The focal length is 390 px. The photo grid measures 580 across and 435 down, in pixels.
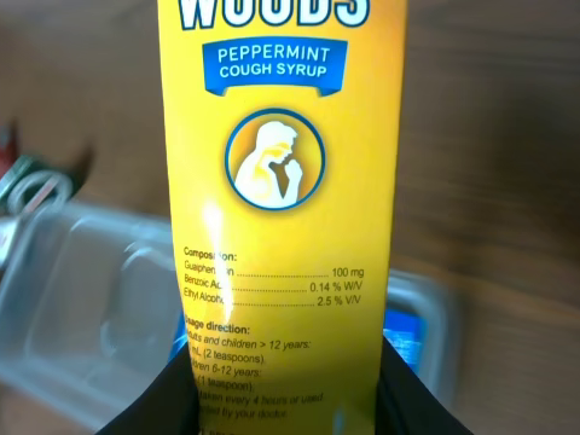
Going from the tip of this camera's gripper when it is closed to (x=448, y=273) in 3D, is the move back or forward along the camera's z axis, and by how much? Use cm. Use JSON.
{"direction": "forward", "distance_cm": 19.2}

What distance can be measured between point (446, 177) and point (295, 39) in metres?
0.271

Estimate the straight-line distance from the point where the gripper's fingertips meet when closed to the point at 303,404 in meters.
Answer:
0.020

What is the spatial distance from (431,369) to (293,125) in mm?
257

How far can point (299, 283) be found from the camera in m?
0.070

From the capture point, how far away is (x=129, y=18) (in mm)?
518

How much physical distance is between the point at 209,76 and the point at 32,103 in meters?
0.602

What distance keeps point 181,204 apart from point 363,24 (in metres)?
0.045

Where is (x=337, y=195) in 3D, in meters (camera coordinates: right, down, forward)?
(0.008, -0.004, 0.069)

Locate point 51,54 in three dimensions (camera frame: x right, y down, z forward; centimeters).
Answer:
(-34.5, -23.5, 56.1)

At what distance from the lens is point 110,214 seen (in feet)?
1.395

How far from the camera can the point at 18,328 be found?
1.040 ft

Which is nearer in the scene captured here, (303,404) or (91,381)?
(303,404)

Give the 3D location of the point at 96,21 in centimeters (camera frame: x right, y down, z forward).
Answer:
(-27.2, -27.6, 54.5)

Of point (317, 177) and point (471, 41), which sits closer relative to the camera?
point (317, 177)

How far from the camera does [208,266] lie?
0.071 m

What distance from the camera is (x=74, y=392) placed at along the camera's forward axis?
373 mm

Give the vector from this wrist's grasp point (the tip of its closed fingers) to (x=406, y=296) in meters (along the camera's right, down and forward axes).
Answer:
(0.087, 0.025, 0.197)

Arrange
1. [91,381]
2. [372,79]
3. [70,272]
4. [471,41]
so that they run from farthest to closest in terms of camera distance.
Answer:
[70,272], [91,381], [471,41], [372,79]

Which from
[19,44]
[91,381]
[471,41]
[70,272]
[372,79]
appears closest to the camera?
[372,79]

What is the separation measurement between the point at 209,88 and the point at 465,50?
0.334m

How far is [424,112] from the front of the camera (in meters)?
0.330

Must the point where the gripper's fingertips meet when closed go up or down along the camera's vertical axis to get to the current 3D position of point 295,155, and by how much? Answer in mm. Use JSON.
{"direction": "up", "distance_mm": 45}

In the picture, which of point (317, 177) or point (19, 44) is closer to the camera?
point (317, 177)

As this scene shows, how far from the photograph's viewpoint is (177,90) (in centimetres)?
7.0

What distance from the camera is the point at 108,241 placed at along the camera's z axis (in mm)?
414
